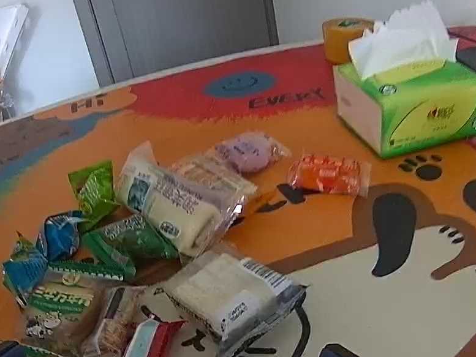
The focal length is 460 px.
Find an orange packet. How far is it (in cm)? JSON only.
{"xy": [328, 176], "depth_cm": 34.5}
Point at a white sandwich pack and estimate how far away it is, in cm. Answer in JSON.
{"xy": [236, 299], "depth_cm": 25.2}
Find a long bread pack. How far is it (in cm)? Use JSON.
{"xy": [175, 201], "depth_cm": 32.2}
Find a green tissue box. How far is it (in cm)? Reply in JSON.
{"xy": [411, 103], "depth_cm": 33.7}
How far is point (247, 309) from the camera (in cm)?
24.7
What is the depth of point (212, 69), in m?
0.636
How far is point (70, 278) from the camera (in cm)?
30.9
